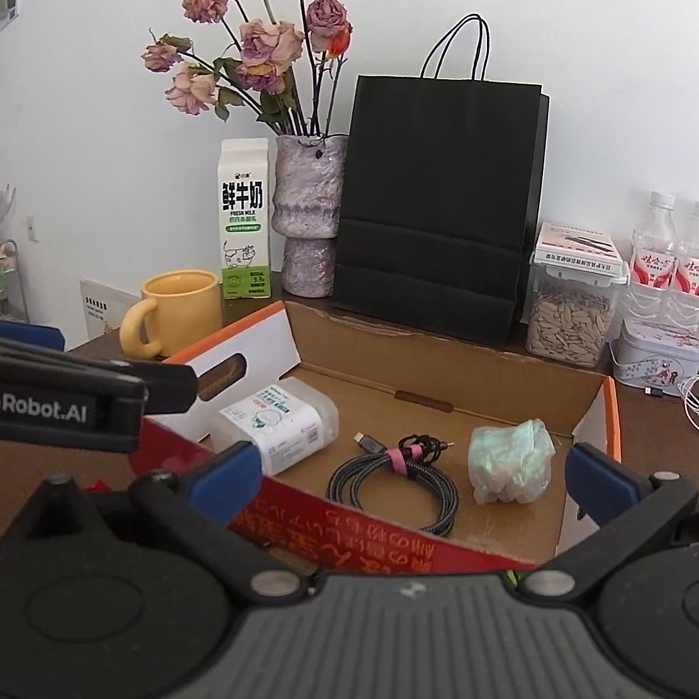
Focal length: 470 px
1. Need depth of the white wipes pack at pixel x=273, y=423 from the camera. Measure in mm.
322 millimetres
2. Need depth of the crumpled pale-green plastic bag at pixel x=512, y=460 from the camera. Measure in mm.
301 millimetres
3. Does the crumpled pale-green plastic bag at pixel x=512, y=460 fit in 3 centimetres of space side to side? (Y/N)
N
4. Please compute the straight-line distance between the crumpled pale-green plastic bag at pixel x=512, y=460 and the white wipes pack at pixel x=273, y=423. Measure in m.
0.169 metres
